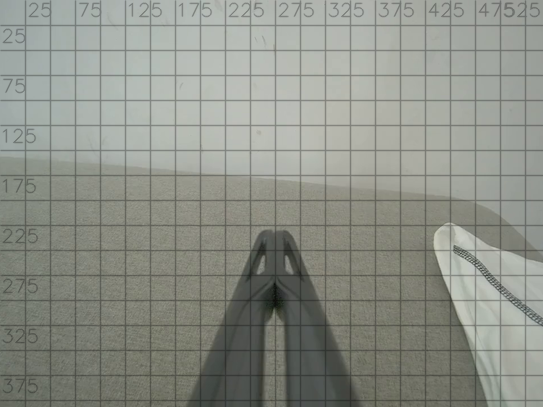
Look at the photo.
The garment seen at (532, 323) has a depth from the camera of 21 cm.
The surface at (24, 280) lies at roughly 25 cm from the camera.
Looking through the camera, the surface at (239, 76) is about 52 cm away.
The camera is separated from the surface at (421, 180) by 59 cm.
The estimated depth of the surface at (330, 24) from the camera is 45 cm.
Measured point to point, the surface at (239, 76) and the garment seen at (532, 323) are 53 cm apart.
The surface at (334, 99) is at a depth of 52 cm.
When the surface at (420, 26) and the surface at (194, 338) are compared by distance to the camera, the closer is the surface at (194, 338).
